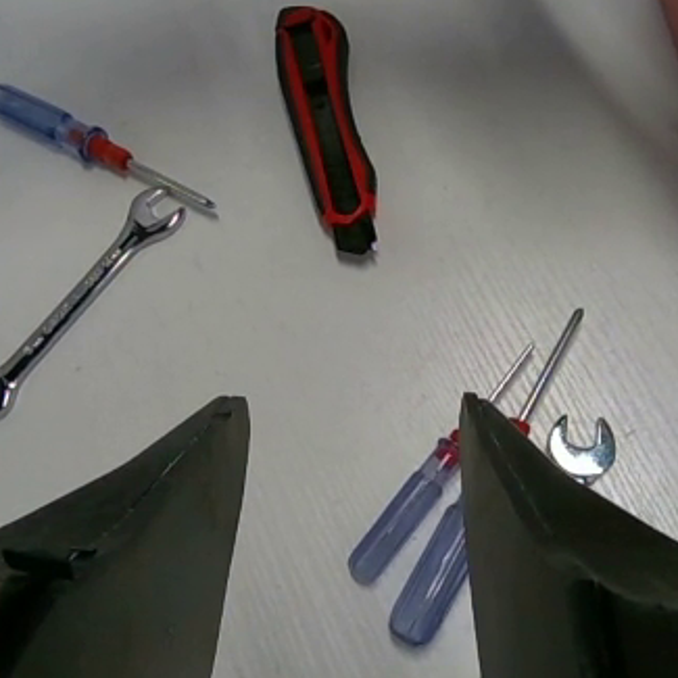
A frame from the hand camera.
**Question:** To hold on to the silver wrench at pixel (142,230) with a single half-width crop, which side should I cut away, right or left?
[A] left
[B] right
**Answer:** B

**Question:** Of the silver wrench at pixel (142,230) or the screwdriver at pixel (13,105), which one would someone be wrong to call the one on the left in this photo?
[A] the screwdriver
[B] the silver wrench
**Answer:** B

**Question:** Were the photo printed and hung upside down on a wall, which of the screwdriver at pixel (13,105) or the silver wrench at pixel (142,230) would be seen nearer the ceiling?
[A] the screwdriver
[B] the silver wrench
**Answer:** B

